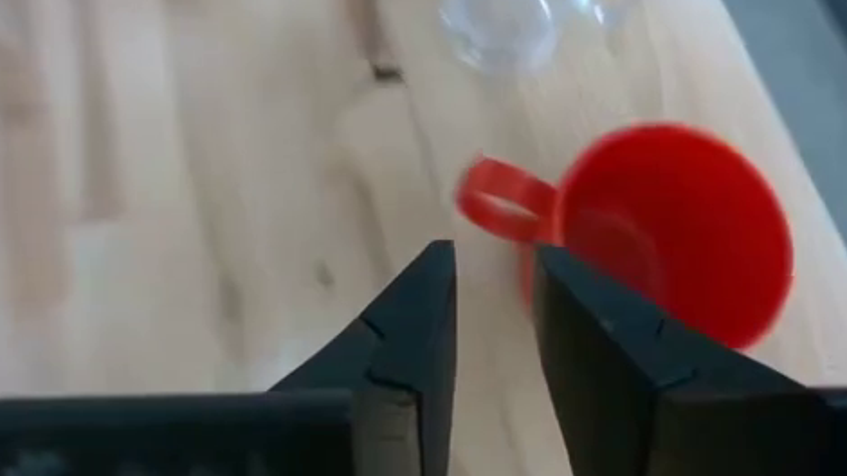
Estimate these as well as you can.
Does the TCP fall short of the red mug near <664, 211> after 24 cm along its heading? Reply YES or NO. NO
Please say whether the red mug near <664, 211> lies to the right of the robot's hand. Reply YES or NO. YES
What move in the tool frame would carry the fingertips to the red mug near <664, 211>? right 8.3 cm, down 5.4 cm, forward 14.0 cm
